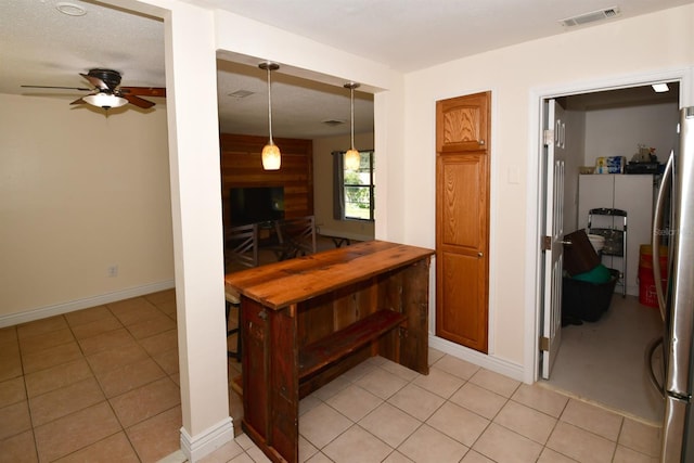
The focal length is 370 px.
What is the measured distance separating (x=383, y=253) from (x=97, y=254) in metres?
3.53

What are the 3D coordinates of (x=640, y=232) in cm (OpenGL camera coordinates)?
(352, -1, -444)

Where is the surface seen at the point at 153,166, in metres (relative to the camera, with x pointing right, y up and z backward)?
(-2.43, 0.82, -4.63)

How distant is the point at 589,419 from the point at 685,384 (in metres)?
0.92

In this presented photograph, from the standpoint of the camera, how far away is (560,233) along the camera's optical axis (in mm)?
2988

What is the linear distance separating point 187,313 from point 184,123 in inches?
38.6

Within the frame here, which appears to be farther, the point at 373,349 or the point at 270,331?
the point at 373,349

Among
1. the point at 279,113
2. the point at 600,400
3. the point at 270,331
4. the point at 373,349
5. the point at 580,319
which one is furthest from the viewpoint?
the point at 279,113

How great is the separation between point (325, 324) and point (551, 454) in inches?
59.9

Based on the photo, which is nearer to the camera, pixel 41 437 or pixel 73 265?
pixel 41 437

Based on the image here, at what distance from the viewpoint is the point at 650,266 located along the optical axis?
4.10 m

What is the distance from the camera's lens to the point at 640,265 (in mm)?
4258

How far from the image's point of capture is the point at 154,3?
67.5 inches

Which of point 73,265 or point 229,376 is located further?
point 73,265

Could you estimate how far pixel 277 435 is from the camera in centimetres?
202

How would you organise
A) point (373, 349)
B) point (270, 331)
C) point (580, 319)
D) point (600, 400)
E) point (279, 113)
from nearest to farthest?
1. point (270, 331)
2. point (600, 400)
3. point (373, 349)
4. point (580, 319)
5. point (279, 113)

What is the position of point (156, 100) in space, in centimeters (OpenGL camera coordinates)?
(-218, 150, -423)

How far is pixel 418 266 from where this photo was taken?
281 cm

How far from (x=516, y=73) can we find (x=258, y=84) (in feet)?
6.90

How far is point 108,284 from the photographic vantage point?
14.5ft

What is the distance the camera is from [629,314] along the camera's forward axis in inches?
155

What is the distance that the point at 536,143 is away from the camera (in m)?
2.55

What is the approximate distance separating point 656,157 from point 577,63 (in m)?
2.97
